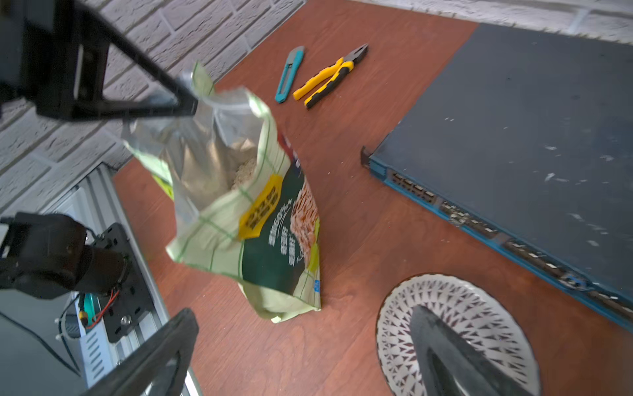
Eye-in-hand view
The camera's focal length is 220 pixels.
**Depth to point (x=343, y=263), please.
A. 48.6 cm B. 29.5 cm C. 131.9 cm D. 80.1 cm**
B.

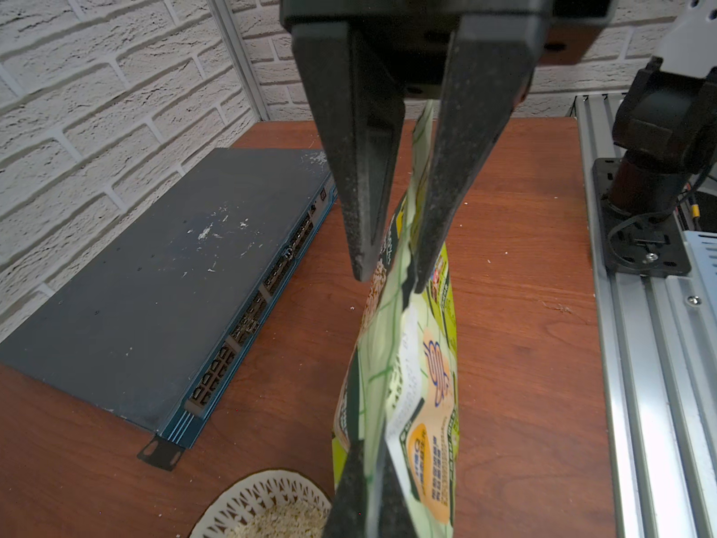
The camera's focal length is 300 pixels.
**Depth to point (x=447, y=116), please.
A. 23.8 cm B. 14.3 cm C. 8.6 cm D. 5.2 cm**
C.

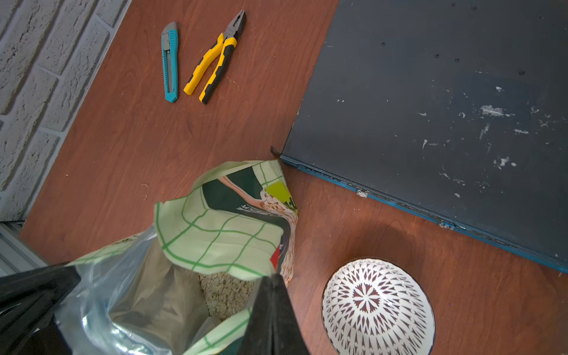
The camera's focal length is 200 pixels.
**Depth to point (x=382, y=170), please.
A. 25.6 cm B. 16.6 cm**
A.

